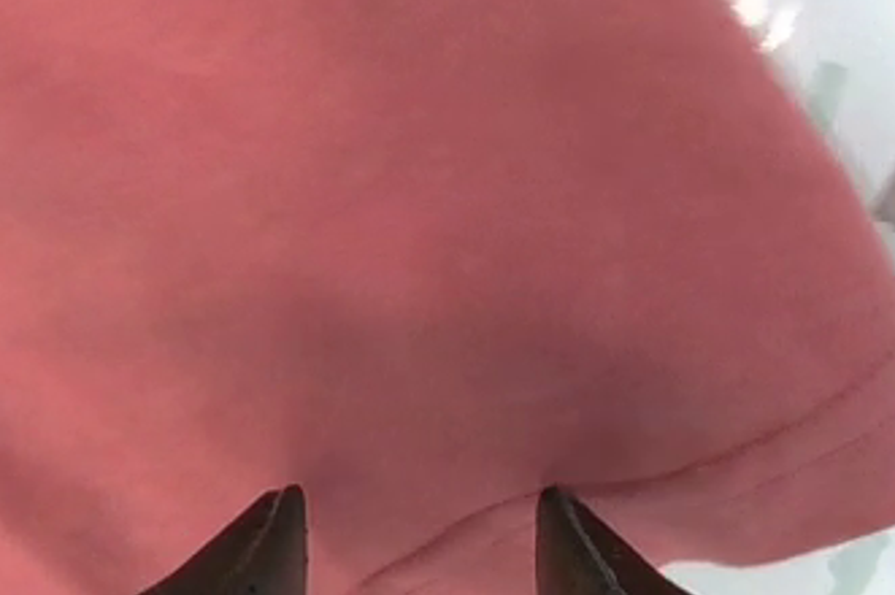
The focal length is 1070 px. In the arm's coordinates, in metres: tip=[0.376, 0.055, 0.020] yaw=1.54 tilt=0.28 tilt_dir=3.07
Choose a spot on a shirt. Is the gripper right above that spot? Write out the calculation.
Shirt: pixel (82, 66)
Where the gripper would land: (417, 469)
Error right in the picture ≈ -0.040 m
Error up in the picture ≈ 0.058 m
Picture right, in the arm's axes = (cos(yaw), sin(yaw)) = (cos(1.54), sin(1.54)) = (0.031, 1.000)
Picture up, in the arm's axes = (-sin(yaw), cos(yaw)) = (-1.000, 0.031)
Move = error right * picture right + error up * picture up = -0.040 * (0.031, 1.000) + 0.058 * (-1.000, 0.031) = (-0.059, -0.038) m
Goal = tip + move = (0.376, 0.055) + (-0.059, -0.038) = (0.317, 0.017) m
Length of the move = sqrt((-0.059)^2 + (-0.038)^2) = 0.070 m
Lined up (within 0.02 m)? 0.070 >= 0.02, so no
